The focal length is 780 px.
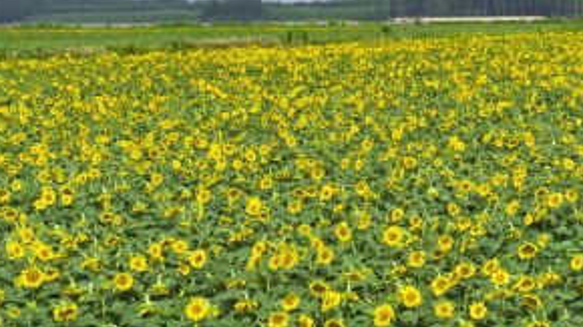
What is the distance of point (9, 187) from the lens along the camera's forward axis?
10.1 metres

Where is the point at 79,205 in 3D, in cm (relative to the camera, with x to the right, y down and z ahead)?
(-242, 49, 920)

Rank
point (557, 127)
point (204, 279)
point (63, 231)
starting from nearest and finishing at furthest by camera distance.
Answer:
point (204, 279) → point (63, 231) → point (557, 127)

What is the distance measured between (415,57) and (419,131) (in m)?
14.4

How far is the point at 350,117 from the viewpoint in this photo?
618 inches

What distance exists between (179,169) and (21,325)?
17.4ft

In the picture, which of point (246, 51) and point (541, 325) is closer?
point (541, 325)

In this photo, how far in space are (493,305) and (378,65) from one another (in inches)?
804

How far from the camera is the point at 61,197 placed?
30.0ft

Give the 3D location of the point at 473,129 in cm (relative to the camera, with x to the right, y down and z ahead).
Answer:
(334, -62, 1413)

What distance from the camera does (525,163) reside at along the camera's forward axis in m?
10.9

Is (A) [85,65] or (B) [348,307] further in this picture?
(A) [85,65]

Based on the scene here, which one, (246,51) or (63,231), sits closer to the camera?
(63,231)

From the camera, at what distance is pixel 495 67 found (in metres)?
23.6

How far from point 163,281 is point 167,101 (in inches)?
498

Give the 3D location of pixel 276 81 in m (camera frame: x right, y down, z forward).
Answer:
(-0.40, -2.36, 22.75)

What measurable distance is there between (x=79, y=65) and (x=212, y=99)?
9985mm

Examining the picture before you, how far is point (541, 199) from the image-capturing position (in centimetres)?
845

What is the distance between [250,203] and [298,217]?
0.58 meters

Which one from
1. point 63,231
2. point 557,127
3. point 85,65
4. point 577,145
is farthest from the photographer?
point 85,65

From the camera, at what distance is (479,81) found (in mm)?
20236

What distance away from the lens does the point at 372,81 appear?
21.3 m

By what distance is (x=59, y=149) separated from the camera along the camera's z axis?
13242mm
